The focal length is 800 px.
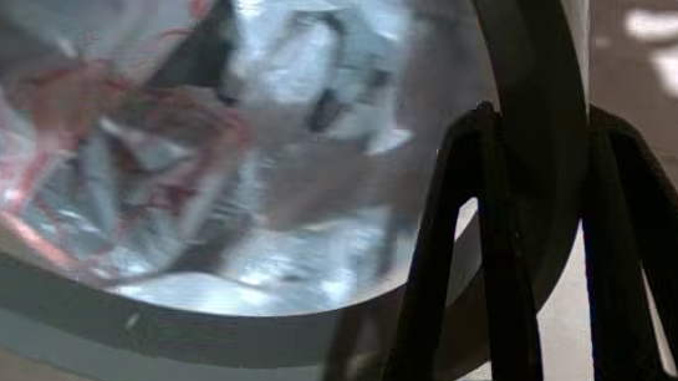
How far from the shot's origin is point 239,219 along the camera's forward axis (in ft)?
1.232

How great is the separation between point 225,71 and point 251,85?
0.016 m

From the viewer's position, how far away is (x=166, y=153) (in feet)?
1.363

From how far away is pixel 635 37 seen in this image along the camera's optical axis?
0.530 m

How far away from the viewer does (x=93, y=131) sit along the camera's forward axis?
0.397 m

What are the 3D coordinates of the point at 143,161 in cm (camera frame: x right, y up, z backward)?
(-9.2, 1.5, -40.8)

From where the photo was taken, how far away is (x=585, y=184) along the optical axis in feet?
0.357

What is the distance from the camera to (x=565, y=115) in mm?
106

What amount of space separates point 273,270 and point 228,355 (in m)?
0.169

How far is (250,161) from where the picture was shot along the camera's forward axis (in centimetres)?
40.8

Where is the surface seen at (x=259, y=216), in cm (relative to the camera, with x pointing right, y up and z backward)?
(-3.4, -1.1, -37.0)

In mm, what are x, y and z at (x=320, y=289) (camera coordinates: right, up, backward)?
(-7, -42, -351)

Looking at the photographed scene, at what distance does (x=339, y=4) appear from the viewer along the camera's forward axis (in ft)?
1.424

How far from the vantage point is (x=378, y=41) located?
424 mm

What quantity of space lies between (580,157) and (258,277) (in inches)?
10.36
